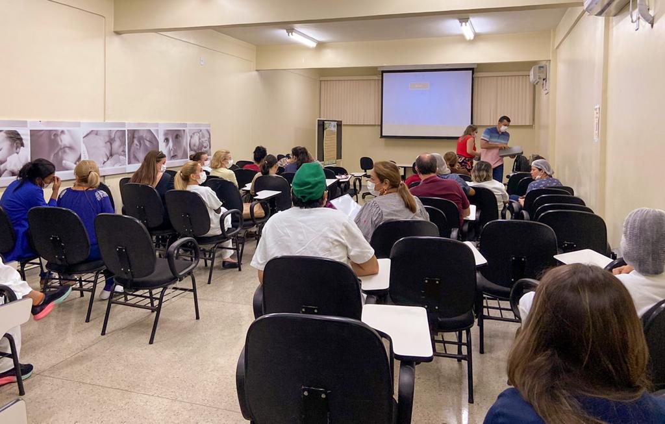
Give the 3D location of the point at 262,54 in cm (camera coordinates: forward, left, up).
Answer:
(1021, 143, 323)

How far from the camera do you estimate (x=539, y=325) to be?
1.02m

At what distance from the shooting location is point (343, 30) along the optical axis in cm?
854

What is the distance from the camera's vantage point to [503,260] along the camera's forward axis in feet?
9.87

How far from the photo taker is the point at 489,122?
12172 millimetres

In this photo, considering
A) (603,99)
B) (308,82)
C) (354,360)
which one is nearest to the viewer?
(354,360)

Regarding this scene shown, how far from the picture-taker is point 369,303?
2570 mm

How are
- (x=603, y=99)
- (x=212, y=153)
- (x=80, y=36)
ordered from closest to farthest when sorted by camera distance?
(x=603, y=99) → (x=80, y=36) → (x=212, y=153)

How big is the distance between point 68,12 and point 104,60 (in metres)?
0.70

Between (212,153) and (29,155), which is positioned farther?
(212,153)

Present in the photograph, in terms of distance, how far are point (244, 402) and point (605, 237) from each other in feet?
8.63

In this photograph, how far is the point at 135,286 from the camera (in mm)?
3334

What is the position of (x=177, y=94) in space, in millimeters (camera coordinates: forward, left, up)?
(7711, 2391, 1814)

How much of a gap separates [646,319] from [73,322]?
3.63 m

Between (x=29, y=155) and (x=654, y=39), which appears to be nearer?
(x=654, y=39)

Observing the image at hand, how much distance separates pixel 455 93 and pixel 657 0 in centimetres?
867

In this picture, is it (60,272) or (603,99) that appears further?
(603,99)

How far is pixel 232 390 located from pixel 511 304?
1643 mm

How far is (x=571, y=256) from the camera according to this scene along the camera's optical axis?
266 centimetres

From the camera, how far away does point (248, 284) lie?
4.68 meters

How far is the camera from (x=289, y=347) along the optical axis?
56.1 inches

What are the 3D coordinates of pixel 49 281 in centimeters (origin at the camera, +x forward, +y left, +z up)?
(432, 245, -60)

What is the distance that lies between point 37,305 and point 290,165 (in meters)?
4.76
